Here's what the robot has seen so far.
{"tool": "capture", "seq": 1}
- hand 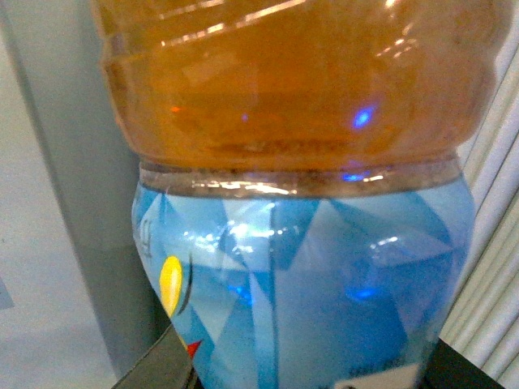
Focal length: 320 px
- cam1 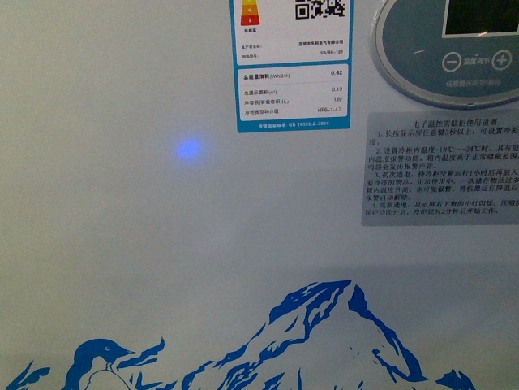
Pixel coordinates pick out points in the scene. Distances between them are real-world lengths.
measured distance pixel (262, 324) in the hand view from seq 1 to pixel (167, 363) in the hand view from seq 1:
2.1 cm
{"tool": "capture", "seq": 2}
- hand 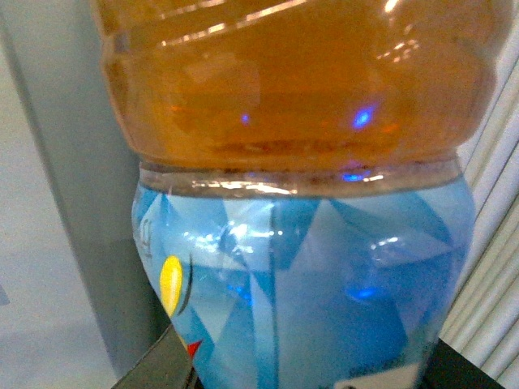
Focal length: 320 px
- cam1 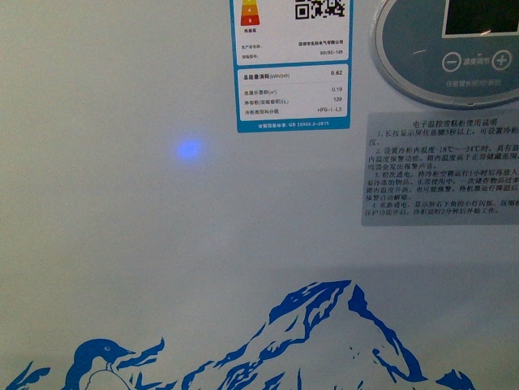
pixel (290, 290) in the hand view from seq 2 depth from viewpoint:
7.1 cm
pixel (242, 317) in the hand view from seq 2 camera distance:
6.8 cm
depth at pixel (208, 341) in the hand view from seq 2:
6.9 cm
